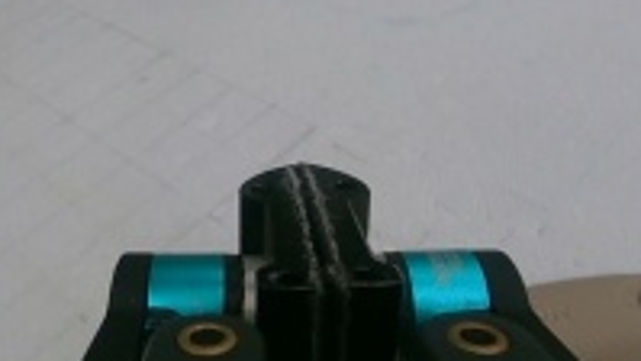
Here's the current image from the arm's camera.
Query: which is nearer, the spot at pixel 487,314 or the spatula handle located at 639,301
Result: The spot at pixel 487,314
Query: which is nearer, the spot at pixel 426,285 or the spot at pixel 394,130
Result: The spot at pixel 426,285
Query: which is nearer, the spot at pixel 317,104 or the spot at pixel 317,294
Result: The spot at pixel 317,294
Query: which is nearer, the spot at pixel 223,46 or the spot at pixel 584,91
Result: The spot at pixel 584,91
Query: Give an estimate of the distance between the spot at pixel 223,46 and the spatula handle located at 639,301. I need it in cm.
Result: 17.1cm
